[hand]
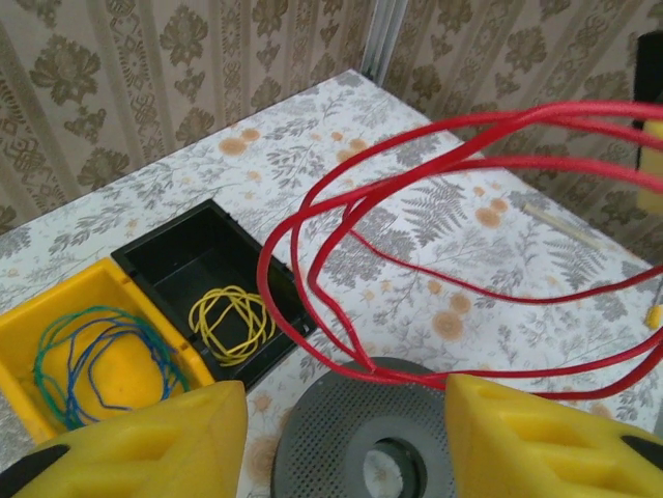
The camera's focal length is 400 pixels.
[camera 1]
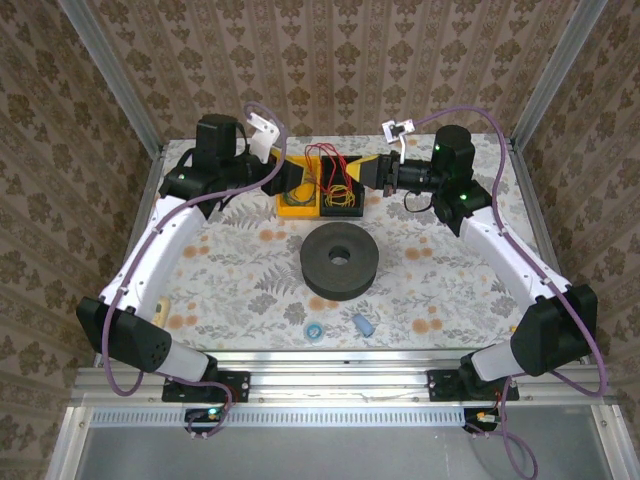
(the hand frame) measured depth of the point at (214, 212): 0.440 meters
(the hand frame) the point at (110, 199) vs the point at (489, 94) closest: The point at (110, 199)
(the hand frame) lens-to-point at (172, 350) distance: 0.365 meters
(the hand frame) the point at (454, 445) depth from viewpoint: 0.086 meters
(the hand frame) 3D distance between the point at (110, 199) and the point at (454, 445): 0.545 meters
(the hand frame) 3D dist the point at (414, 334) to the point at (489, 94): 0.489 meters
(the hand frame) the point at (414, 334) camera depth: 0.486 meters
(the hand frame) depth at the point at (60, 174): 0.472 meters
